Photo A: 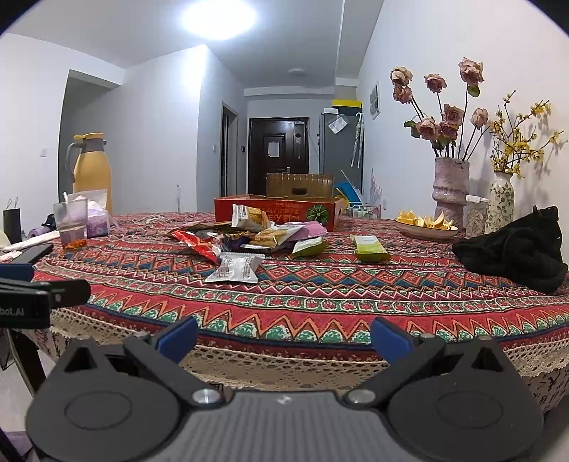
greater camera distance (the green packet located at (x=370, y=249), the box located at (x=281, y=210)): the box
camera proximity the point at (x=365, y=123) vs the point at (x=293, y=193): the point at (x=293, y=193)
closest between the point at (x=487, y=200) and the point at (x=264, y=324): the point at (x=264, y=324)
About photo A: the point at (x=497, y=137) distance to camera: 21.2 inches
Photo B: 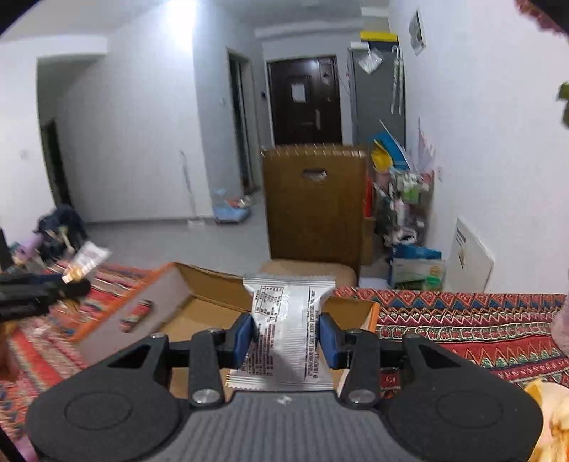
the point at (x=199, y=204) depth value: 106.1 inches
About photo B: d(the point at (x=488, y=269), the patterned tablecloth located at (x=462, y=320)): 24.2 inches
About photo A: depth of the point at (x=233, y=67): 129.1 inches
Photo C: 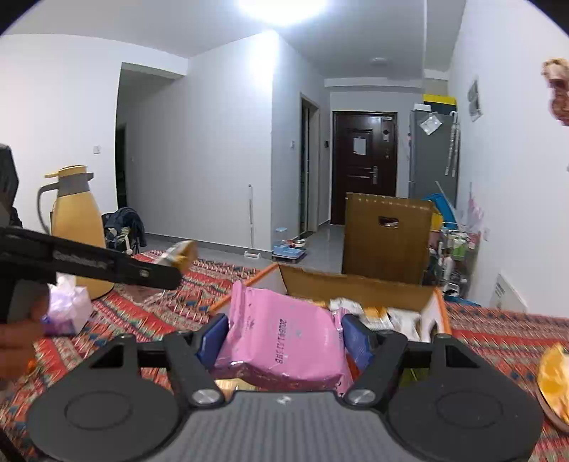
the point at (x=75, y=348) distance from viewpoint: 12.8 inches
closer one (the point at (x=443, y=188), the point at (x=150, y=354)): the point at (x=150, y=354)
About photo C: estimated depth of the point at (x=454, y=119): 82.6 inches
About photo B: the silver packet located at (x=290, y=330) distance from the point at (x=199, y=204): 110.0 inches
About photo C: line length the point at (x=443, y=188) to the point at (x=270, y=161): 74.6 inches
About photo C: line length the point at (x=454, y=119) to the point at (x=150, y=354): 122.0 inches
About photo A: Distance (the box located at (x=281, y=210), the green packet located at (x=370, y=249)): 11.6 inches
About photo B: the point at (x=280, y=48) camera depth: 132.6 inches
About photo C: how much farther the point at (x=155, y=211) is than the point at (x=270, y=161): 38.0 inches
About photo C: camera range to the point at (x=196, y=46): 94.6 inches
